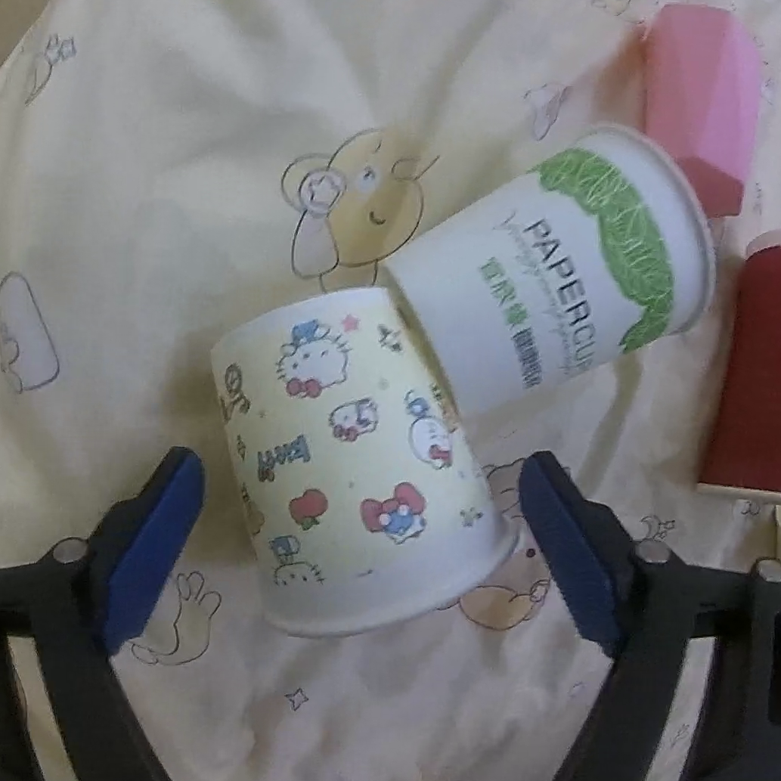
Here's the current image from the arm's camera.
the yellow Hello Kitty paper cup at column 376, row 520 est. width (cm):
5.2
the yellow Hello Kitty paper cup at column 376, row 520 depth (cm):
8.5
